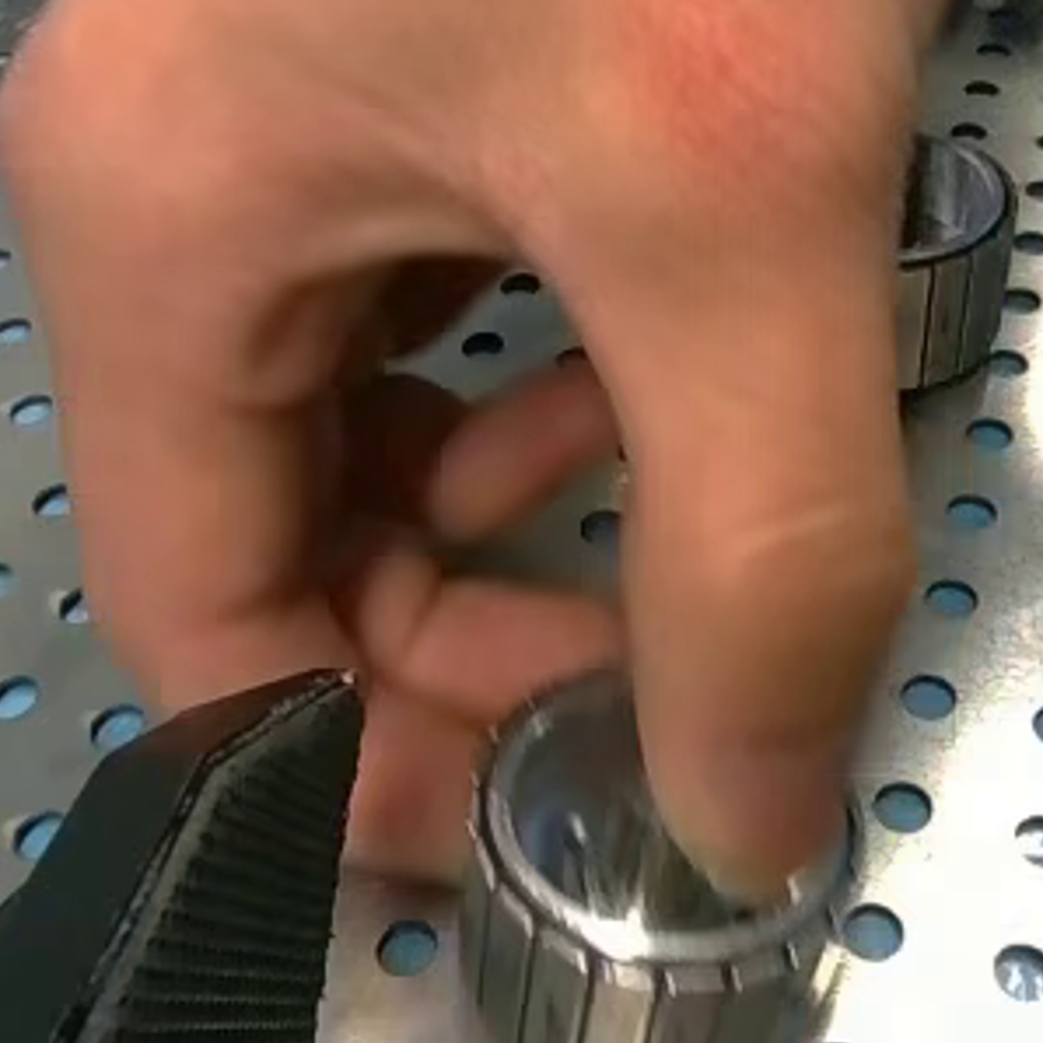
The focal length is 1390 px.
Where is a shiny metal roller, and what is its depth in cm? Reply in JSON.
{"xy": [638, 992], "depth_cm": 12.2}
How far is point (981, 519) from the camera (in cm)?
19.1
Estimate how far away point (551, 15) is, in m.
0.09
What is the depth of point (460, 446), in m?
0.17
